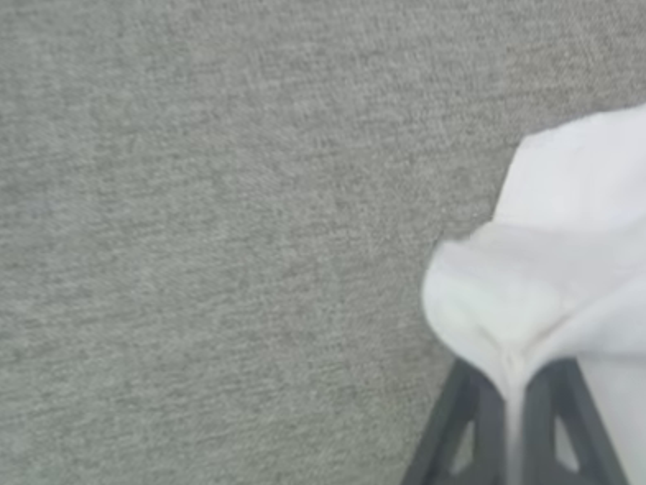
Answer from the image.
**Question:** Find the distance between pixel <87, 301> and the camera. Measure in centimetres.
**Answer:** That's 17.3 cm.

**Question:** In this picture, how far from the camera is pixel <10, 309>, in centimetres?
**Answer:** Close to 17.4 cm.

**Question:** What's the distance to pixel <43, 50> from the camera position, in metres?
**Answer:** Around 0.193 m.

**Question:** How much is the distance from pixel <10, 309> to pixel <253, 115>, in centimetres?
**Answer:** About 6.1 cm apart.

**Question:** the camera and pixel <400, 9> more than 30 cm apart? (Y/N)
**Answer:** N

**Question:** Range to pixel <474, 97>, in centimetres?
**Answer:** The camera is 18.4 cm from pixel <474, 97>.

